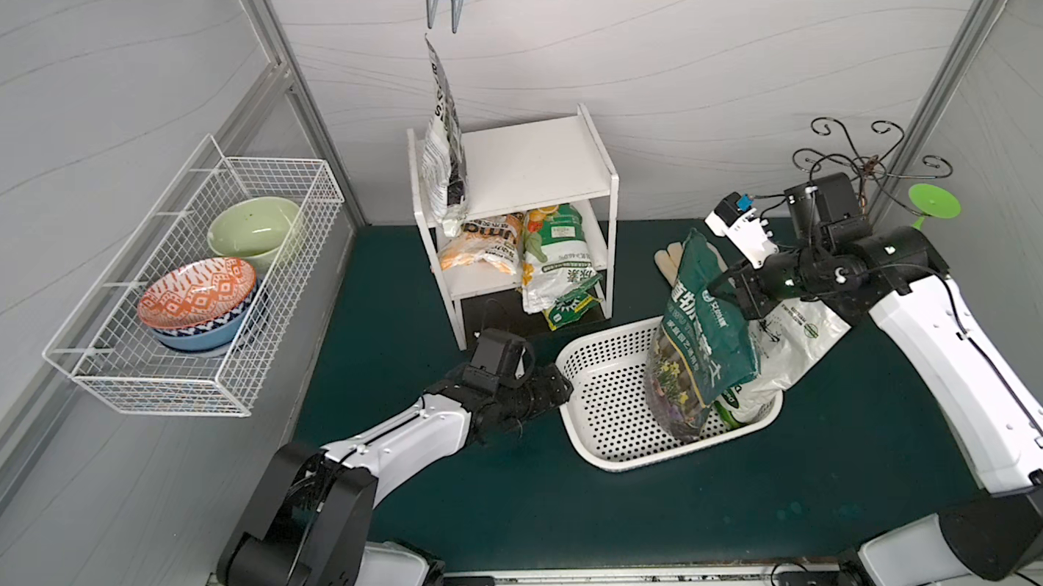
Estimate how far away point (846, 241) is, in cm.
55.4
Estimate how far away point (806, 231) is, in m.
0.586
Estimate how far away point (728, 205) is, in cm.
64.6
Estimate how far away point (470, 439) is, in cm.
64.4
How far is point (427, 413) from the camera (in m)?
0.582
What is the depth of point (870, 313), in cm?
51.6
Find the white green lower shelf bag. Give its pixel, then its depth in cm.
(557, 261), 89.3 cm
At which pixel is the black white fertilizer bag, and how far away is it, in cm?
(445, 185), 68.9 cm
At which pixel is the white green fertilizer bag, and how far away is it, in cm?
(787, 339), 82.2 cm
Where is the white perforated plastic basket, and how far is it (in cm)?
(601, 383), 97.3 cm
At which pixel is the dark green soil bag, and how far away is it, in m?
(704, 347), 0.728 m
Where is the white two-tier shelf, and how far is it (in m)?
(540, 164), 0.868 m
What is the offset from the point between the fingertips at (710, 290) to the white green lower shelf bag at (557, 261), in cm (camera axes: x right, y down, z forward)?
-22.2, -4.3, 15.2
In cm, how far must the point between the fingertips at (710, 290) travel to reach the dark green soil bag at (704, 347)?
7.9
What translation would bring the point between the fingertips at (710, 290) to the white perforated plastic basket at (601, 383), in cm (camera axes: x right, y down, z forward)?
-14.9, 17.7, 23.2
